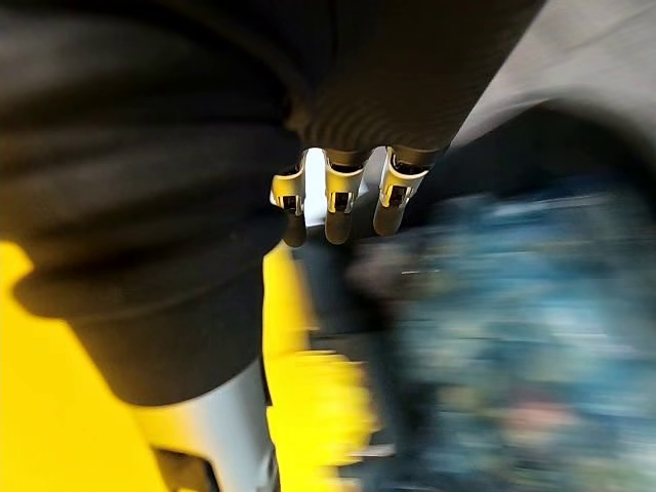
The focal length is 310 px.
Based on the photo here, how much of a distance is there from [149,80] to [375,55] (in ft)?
0.122

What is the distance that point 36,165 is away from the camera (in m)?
0.037

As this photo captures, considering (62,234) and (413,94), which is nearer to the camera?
(62,234)

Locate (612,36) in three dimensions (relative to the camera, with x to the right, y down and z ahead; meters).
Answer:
(0.477, -0.363, 0.489)

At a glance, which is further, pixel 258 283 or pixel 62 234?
pixel 258 283

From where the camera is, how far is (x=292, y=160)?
0.202ft

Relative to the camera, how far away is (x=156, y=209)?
4.3cm

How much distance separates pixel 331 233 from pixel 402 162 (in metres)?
0.069

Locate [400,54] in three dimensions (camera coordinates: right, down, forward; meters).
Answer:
(0.014, -0.035, 0.054)

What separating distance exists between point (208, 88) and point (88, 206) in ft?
0.071

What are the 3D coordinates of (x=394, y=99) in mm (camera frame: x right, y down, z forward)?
(16, -33, 65)

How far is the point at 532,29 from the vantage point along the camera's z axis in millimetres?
554

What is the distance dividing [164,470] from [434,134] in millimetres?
97

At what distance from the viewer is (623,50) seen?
0.478 m

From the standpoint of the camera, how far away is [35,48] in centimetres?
2.9

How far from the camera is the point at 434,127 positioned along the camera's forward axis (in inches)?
3.00

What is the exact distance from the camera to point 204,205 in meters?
0.048

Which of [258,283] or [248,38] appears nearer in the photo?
[248,38]

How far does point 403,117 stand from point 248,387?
0.068 metres

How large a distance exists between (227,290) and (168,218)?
0.017 metres

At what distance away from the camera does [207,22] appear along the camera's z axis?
3.6 cm
